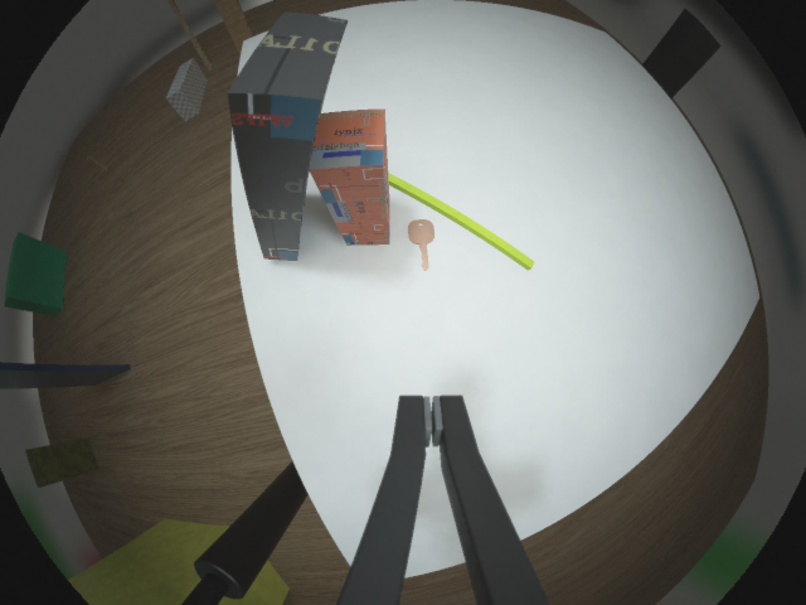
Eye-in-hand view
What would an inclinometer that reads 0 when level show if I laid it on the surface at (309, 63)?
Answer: 22 degrees
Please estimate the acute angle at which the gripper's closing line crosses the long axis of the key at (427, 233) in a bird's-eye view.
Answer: 84 degrees
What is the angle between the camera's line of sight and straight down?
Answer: 9 degrees
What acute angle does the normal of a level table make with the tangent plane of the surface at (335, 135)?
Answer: 90 degrees
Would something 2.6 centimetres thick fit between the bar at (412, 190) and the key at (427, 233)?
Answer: No
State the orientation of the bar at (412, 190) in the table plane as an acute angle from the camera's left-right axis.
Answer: 33 degrees
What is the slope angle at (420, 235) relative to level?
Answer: 0 degrees
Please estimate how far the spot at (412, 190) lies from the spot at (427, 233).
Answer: 4.9 centimetres
